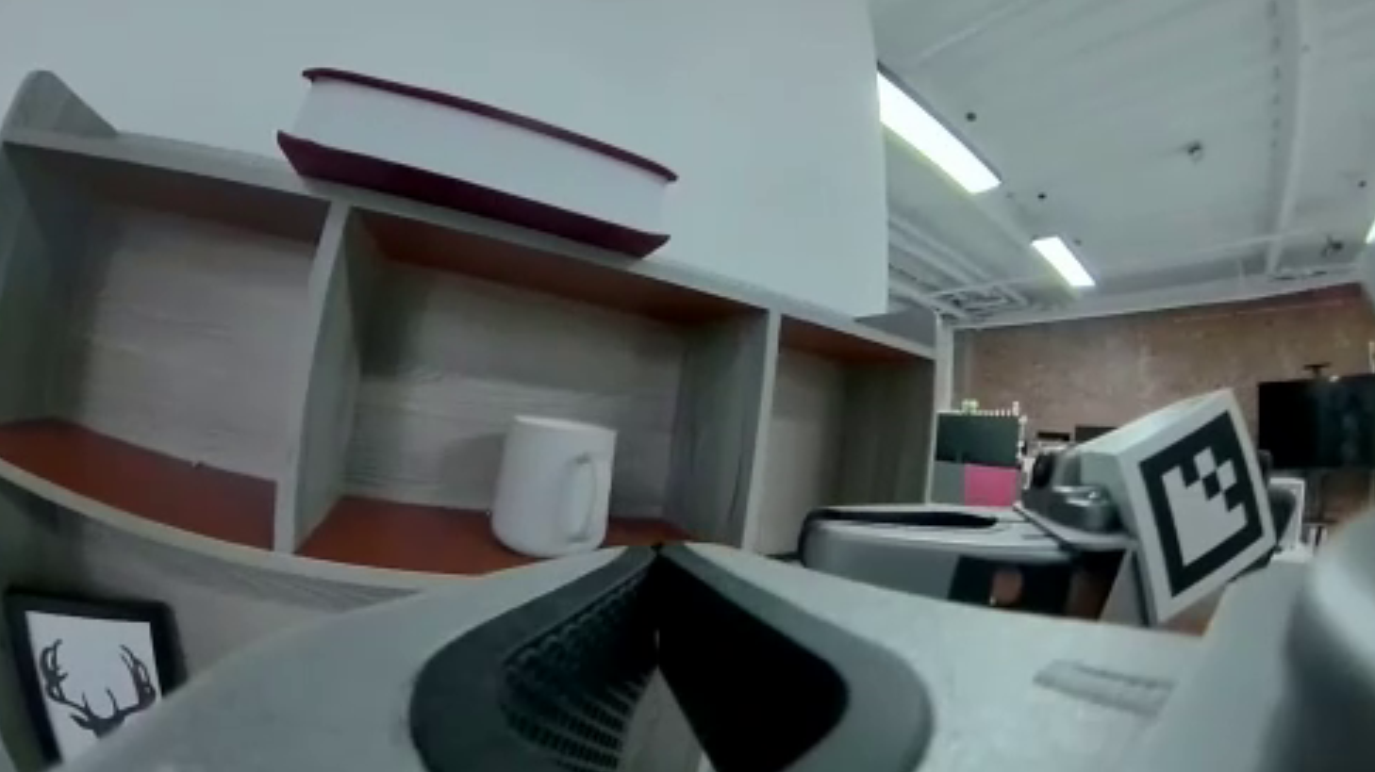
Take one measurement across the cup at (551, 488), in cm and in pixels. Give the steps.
Actual size ≈ 7.9 cm
Endpoints: (496, 482), (609, 495)
Size in the image = √((609 − 496)² + (495 − 482)²) = 114 px
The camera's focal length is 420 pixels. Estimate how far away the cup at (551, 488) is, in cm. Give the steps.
Depth = focal length × actual size / size in the image = 420 × 7.9 / 114 = 29.1 cm
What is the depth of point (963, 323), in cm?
472.5
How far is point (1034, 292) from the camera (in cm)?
378.5
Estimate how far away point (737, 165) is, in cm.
50.4
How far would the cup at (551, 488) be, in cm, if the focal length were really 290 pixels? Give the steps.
Depth = focal length × actual size / size in the image = 290 × 7.9 / 114 = 20.1 cm
